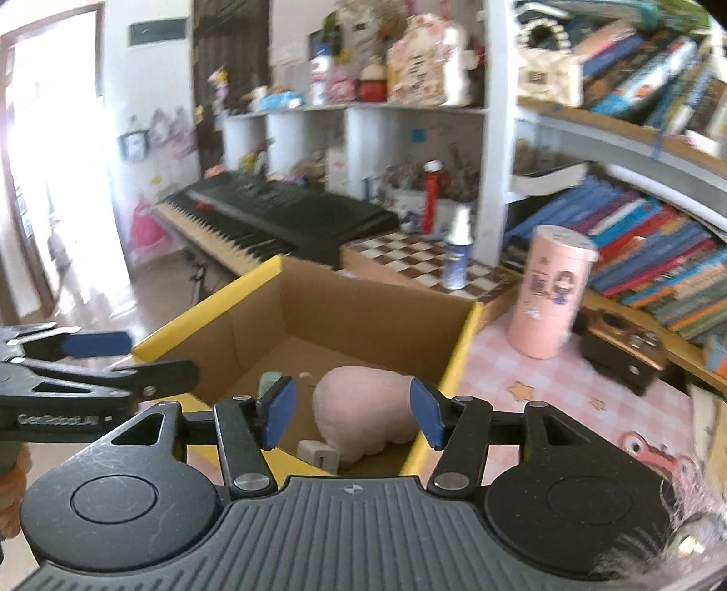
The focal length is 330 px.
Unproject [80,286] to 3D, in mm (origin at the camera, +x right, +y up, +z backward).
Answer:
(-2264, 128, -2183)

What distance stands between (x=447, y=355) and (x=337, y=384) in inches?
4.88

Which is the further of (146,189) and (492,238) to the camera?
(146,189)

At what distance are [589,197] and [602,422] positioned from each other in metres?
0.354

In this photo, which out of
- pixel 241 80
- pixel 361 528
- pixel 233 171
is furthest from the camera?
pixel 241 80

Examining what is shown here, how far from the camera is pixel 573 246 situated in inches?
12.73

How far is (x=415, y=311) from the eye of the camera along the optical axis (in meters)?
0.336

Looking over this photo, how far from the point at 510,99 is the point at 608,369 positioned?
1.349ft

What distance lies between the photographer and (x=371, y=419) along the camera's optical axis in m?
0.267

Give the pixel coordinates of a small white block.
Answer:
(318,453)

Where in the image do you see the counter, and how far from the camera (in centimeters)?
(568,387), 35.4 centimeters

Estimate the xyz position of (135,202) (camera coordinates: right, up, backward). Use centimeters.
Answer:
(-156.9, 72.3, -203.8)

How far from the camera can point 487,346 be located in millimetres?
432

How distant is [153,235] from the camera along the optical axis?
2217 millimetres

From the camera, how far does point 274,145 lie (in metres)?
1.035

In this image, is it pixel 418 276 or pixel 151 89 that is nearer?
pixel 418 276

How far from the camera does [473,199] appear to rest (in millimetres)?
704

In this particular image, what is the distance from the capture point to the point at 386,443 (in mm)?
299

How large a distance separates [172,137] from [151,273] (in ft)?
3.453

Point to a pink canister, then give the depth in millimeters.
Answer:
[550, 296], 359 millimeters
